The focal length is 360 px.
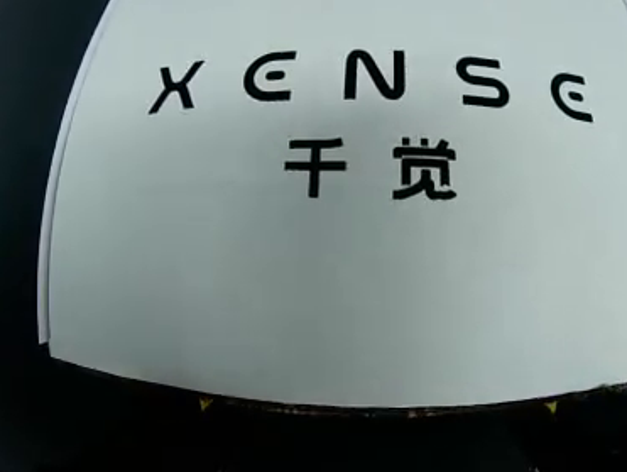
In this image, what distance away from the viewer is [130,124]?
3.54 inches

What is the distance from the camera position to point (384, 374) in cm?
7.1

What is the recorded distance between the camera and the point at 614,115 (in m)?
0.070

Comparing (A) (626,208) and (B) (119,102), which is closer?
(A) (626,208)

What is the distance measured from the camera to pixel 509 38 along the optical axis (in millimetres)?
77

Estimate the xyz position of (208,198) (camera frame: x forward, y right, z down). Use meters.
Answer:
(0.082, -0.025, -0.009)

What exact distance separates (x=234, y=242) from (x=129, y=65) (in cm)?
7.1

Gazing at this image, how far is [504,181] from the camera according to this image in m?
0.072

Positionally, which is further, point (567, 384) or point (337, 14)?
point (337, 14)

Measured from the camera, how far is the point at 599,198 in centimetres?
6.8

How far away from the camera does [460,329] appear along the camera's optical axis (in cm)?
6.9

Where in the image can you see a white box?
[360,190]

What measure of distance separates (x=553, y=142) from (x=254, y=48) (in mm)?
82

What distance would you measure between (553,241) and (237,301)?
0.074 m

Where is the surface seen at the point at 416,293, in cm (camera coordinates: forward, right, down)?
(7.2, 2.1, 1.2)

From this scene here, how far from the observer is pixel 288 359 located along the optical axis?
7.5 centimetres

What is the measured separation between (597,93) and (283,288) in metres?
0.100
